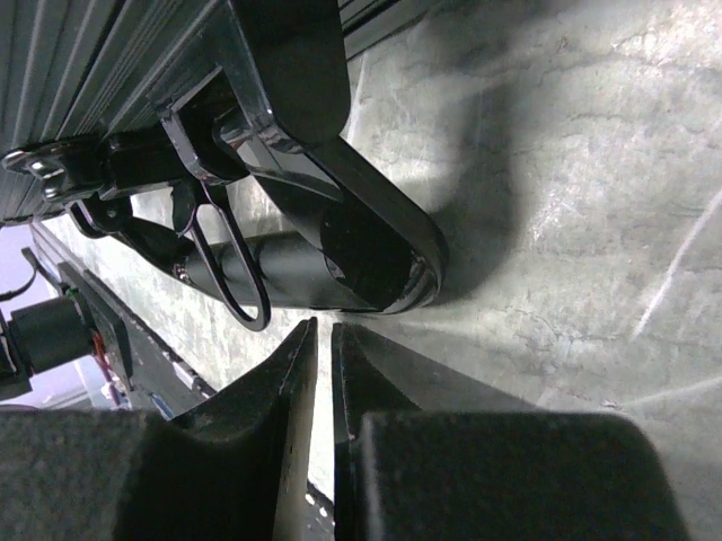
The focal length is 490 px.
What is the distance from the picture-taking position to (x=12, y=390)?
0.40m

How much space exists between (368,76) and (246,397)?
76mm

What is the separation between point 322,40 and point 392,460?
5.7cm

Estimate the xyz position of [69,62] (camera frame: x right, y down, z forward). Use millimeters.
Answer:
(-47, -34, 77)

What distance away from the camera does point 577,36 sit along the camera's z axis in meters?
0.08

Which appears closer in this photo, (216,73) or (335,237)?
(216,73)

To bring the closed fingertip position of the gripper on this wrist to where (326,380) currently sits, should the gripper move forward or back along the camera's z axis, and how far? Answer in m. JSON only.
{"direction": "forward", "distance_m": 0.024}

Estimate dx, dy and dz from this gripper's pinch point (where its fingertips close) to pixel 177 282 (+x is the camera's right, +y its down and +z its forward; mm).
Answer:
(-89, -11, 116)

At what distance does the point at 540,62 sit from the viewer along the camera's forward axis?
0.274 feet

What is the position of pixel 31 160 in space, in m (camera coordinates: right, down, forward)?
(-0.082, -0.027, 0.117)

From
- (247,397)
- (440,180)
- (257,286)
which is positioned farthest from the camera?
(257,286)

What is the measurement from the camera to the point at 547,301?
97 mm

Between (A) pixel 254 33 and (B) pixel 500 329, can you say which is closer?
(A) pixel 254 33

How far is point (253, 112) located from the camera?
67 millimetres

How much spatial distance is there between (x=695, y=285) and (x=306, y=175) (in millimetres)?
65

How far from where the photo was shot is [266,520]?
0.198ft

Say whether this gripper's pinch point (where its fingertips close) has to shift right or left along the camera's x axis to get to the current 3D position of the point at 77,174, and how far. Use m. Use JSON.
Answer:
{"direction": "left", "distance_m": 0.060}

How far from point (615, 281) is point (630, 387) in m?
0.02

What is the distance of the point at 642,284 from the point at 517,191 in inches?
1.07

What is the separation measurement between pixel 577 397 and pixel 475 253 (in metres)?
0.04

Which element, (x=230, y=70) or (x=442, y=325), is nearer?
(x=230, y=70)

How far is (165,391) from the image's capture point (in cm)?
35.5

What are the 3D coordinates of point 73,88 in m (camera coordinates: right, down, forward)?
(-0.052, -0.033, 0.086)

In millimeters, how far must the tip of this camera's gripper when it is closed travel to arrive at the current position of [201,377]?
168

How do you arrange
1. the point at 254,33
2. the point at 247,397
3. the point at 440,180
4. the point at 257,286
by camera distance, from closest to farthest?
the point at 254,33 < the point at 247,397 < the point at 440,180 < the point at 257,286

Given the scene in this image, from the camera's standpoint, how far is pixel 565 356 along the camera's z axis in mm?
98

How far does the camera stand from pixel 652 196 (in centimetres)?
7.7
